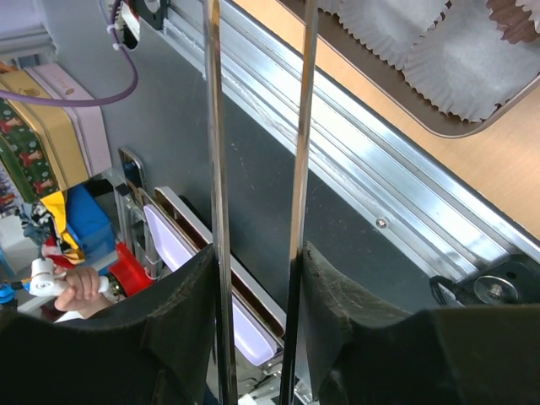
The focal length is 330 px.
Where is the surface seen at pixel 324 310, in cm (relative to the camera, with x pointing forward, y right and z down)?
(7.3, 1.2, 2.3)

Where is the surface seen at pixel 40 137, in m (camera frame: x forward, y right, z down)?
(0.581, -0.407, -0.119)

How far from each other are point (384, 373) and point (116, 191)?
80.4 cm

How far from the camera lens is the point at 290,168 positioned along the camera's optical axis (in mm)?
355

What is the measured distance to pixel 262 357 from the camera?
56.8 cm

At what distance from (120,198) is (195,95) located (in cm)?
45.6

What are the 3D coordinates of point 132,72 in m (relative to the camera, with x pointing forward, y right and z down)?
(0.489, -0.205, -0.197)

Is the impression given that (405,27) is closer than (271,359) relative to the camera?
Yes

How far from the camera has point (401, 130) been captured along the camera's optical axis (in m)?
0.252

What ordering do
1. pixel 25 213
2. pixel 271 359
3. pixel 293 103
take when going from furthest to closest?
pixel 25 213 > pixel 271 359 > pixel 293 103

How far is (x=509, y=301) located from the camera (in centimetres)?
26.1

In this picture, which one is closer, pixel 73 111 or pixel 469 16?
pixel 469 16

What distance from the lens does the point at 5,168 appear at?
0.578 metres

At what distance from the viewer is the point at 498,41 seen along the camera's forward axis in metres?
0.178

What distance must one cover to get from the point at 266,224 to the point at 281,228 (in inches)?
1.15

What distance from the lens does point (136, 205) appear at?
2.501 feet

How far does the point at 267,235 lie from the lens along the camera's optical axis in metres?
0.454

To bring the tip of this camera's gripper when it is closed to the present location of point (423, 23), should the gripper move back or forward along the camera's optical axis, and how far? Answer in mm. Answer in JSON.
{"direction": "forward", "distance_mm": 43}

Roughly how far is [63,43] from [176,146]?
1.118 ft

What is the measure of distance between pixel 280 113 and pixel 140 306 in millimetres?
278

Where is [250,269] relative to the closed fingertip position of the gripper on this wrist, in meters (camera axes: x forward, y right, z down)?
(0.393, -0.029, 0.085)

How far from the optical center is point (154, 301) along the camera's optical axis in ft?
0.268

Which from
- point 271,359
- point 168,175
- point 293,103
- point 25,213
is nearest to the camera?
point 293,103

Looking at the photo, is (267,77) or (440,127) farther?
(267,77)

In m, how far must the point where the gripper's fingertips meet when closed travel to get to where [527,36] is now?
0.158

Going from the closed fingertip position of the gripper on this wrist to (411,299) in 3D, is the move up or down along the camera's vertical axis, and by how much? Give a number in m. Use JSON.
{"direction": "down", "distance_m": 0.074}

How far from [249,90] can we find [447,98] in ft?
0.658
